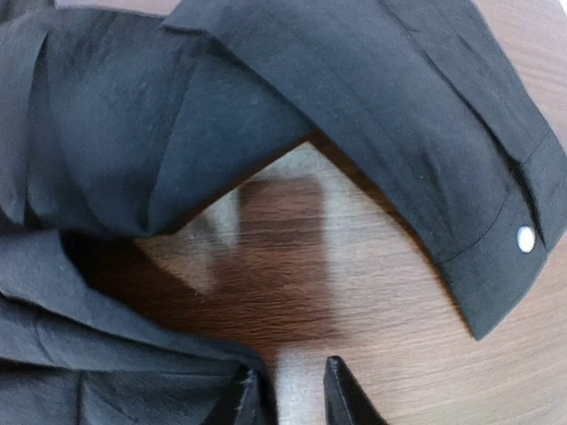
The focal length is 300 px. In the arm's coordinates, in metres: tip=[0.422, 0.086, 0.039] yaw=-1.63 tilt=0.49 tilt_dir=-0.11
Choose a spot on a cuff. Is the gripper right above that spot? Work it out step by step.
Cuff: pixel (496, 257)
Going straight down, the gripper lands at: (290, 345)
Gap right in the picture ~ 0.097 m
Gap up in the picture ~ 0.033 m
Picture right, in the arm's axes = (cos(yaw), sin(yaw)) = (cos(-1.63), sin(-1.63)) = (-0.059, -0.998)
Picture up, in the arm's axes = (-sin(yaw), cos(yaw)) = (0.998, -0.059)
Move = gap right * picture right + gap up * picture up = 0.097 * (-0.059, -0.998) + 0.033 * (0.998, -0.059) = (0.027, -0.099) m
Target = tip + move = (0.422, 0.086) + (0.027, -0.099) = (0.449, -0.013) m
Length of the move = sqrt(0.027**2 + (-0.099)**2) = 0.103 m
Lined up (within 0.02 m)? 0.103 >= 0.02, so no
